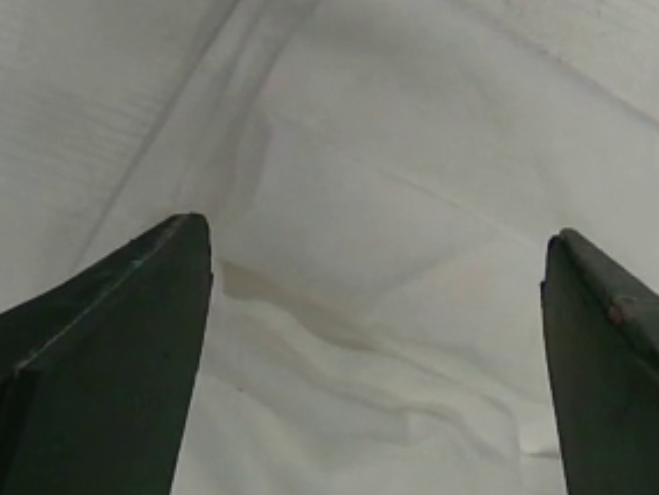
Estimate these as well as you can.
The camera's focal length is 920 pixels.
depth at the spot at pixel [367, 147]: 26cm
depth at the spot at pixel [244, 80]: 24cm
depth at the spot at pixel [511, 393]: 31cm
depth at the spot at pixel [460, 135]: 26cm
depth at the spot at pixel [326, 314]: 28cm
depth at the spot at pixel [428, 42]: 25cm
